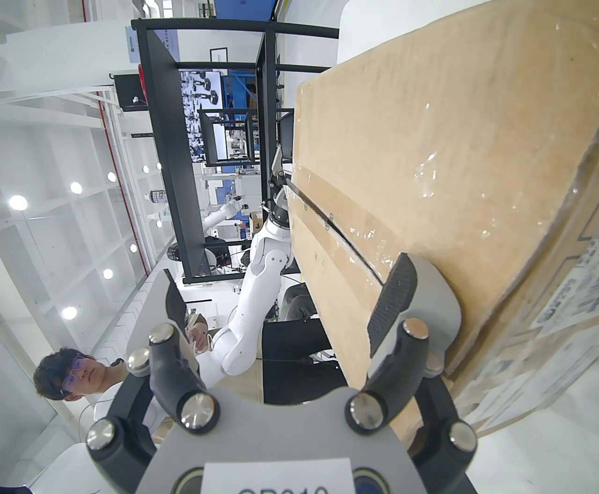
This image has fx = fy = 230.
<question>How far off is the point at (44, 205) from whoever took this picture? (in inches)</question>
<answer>Around 124.1 in.</answer>
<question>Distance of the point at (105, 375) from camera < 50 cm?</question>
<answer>No.</answer>
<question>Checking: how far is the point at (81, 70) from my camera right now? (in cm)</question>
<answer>Around 245.0 cm.</answer>
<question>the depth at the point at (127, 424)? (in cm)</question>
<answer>Around 6.3 cm.</answer>
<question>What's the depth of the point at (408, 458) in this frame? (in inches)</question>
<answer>Around 1.9 in.</answer>
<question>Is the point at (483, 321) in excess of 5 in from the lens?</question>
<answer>No.</answer>
